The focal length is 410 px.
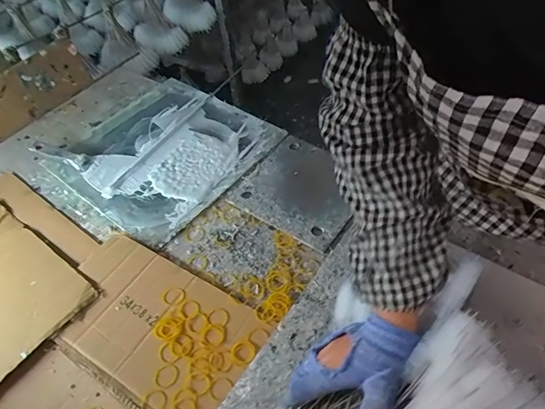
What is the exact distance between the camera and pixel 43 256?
2.060 ft

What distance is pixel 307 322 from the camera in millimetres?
541

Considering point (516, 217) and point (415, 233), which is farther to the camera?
point (516, 217)

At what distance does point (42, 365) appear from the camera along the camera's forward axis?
1.724 feet

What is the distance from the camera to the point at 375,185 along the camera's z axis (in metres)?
0.39

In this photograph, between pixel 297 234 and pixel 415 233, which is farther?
pixel 297 234

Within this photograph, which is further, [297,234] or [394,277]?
[297,234]

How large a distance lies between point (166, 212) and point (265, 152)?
21.3cm

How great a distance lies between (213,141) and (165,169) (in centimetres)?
10.6

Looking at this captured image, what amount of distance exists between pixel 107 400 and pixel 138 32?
1.14 metres

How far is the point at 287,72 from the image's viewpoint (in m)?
1.97

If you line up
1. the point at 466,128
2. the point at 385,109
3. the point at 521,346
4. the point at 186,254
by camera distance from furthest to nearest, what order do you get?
1. the point at 186,254
2. the point at 521,346
3. the point at 385,109
4. the point at 466,128

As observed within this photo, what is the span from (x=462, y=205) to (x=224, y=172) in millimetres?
388

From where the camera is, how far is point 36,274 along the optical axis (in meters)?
0.60

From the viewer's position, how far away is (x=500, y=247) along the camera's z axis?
603 millimetres

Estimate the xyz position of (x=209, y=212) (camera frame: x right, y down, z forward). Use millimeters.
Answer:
(-105, 13, 685)

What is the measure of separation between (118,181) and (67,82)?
33.0 centimetres

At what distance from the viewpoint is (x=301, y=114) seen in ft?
6.25

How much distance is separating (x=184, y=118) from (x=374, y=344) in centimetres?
60.1

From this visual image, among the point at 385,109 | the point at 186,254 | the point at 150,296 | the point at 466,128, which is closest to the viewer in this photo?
the point at 466,128

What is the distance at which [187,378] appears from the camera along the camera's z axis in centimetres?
51.0

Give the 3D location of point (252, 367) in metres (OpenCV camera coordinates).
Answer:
(-0.025, 0.200, 0.509)

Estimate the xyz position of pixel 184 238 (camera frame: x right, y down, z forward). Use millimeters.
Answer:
(-139, 53, 657)
